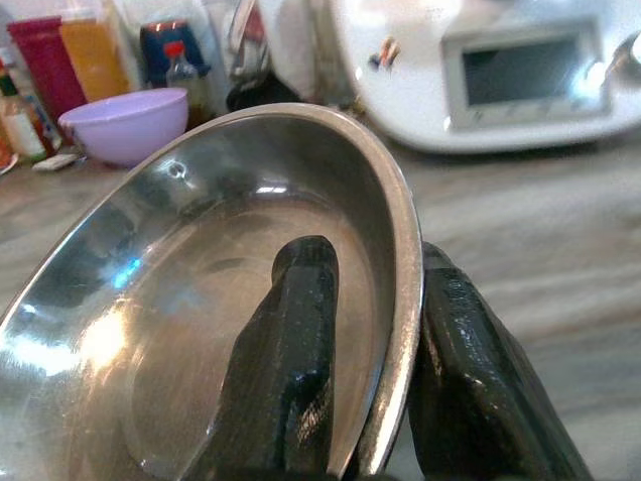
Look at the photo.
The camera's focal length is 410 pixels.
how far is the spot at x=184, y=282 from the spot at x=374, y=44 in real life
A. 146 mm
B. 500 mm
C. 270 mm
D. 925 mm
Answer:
C
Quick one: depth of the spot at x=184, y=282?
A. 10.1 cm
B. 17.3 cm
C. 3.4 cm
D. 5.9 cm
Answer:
B
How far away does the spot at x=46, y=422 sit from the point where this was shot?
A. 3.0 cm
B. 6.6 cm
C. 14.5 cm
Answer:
C
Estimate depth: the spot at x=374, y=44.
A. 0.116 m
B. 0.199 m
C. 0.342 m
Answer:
C
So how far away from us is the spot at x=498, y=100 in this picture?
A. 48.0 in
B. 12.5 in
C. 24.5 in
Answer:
B
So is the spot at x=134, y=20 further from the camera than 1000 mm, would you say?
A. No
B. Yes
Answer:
A
